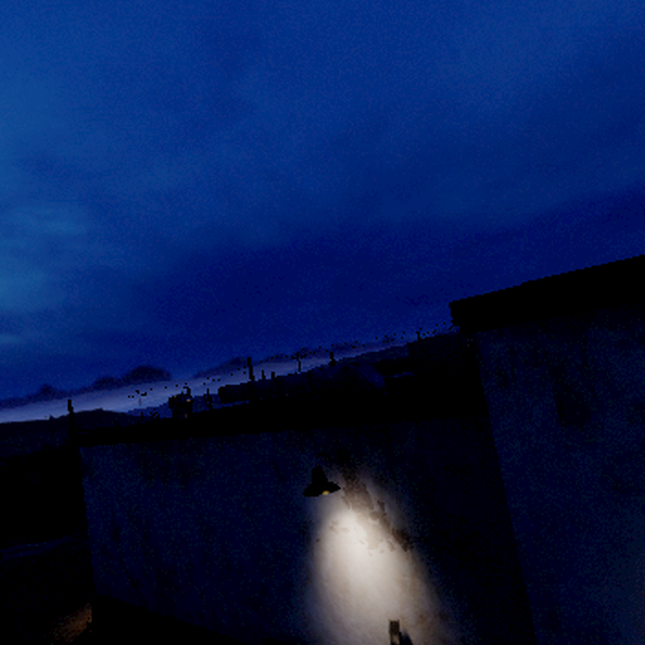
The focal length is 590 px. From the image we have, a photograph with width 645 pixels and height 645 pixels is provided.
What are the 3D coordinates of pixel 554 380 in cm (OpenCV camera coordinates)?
(155, 39, 415)

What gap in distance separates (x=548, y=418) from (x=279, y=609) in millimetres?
6048

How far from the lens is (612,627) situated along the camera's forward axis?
158 inches

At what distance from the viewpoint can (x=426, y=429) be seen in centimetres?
677

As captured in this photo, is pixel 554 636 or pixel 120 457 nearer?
pixel 554 636

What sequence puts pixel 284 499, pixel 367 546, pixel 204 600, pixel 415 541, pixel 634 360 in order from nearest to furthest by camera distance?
pixel 634 360, pixel 415 541, pixel 367 546, pixel 284 499, pixel 204 600

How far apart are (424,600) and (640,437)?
404 centimetres

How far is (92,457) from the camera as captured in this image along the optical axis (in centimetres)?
1256

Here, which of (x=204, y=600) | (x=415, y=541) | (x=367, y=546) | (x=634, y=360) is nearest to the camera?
(x=634, y=360)

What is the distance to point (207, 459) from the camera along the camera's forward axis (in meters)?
9.64

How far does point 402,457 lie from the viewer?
701 cm

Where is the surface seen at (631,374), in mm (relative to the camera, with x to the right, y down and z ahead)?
(1897, 324, 3832)

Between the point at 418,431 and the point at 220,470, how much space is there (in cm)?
393

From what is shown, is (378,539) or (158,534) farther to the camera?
(158,534)

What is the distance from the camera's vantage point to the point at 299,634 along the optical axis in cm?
836

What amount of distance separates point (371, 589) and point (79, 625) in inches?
370

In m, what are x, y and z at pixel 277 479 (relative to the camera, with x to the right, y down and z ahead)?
(-0.69, 2.26, 8.51)

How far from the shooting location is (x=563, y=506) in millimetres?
4166

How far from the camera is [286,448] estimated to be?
8.34 meters

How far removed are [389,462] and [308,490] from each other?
1.02m

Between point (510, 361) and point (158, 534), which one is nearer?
point (510, 361)

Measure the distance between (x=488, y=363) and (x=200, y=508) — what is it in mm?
6920

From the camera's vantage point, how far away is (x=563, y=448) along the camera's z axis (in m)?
4.14
